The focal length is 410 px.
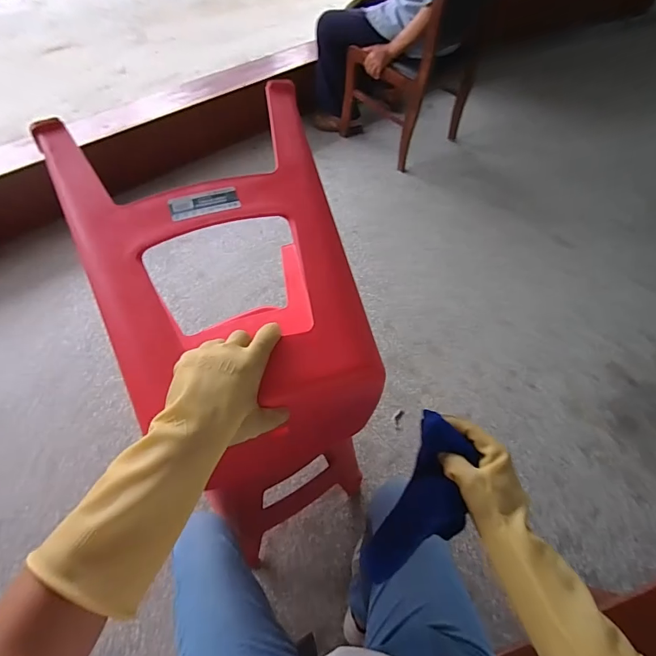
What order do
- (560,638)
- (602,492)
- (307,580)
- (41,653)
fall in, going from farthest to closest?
(602,492)
(307,580)
(560,638)
(41,653)

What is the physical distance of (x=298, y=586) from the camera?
1.072 m

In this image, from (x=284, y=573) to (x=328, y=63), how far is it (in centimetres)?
216.4

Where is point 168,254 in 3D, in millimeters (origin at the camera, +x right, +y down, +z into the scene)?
(-659, -303, 1713)

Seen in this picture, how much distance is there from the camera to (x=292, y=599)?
3.464 feet

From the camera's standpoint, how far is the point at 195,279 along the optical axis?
163.5cm

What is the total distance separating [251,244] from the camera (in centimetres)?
177.2

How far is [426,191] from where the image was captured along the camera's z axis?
78.86 inches

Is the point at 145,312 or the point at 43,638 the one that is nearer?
the point at 43,638

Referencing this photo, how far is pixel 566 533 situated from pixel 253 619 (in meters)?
0.957

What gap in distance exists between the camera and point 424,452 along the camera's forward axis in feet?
1.693

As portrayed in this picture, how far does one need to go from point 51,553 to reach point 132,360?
20.6 cm

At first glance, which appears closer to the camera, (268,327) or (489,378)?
(268,327)

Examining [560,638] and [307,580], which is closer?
[560,638]

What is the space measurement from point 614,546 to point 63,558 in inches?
54.41

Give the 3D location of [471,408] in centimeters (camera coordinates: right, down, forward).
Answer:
(44.0, 24.7, 126.9)

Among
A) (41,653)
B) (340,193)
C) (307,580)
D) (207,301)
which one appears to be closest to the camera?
(41,653)

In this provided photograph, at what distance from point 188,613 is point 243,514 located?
24.7 cm

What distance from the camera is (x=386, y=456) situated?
1.280 meters

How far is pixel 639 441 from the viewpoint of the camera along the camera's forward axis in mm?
1441

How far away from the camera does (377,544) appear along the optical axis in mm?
546

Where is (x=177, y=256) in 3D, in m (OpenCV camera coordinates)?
(-0.619, -0.292, 1.704)

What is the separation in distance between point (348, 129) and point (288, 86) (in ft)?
5.736
